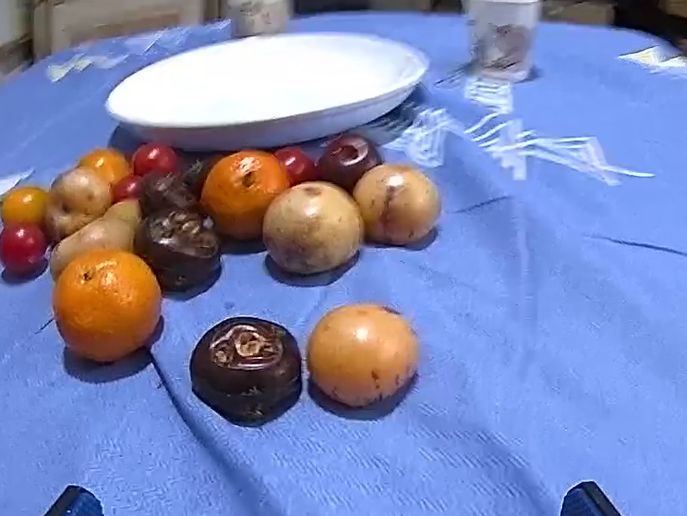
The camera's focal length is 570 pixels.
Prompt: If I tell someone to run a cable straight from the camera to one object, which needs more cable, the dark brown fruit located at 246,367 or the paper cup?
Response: the paper cup

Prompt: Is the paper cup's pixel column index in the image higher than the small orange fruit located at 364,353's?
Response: yes

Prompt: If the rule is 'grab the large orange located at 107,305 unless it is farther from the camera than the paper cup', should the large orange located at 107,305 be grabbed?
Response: yes

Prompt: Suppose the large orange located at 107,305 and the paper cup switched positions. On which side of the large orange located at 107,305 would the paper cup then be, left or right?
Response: left

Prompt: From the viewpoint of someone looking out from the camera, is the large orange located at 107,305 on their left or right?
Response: left

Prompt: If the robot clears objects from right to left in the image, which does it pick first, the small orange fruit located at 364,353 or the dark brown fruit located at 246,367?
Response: the small orange fruit

